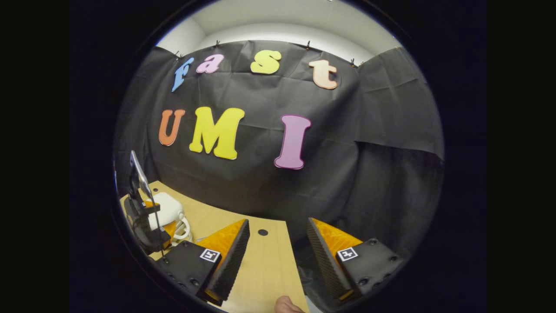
How far is pixel 207,204 located from pixel 300,131?
1) 146.6 cm
2) 77.1 cm
2
How far is pixel 223,174 located from pixel 233,208?
1) 53.5 cm
2) 25.5 cm
2
How far is pixel 303,236 located from pixel 224,188?
1) 98.1 cm
2) 64.7 cm
2
Pixel 300,131 and pixel 303,236: which is further from the camera?
1) pixel 300,131
2) pixel 303,236
2
From this vantage point, how far off is pixel 233,208?
1) 84.4 cm
2) 176.3 cm
1
camera to pixel 207,204 distance pls
1) 84.3 cm
2) 286.8 cm
3) 155.4 cm
4) 45.7 cm
1
Distance from camera to pixel 223,174: does it exceed 200 cm?
1) Yes
2) No
2
100 cm: is pixel 296,148 farther than that from the camera?
1) Yes
2) No
2
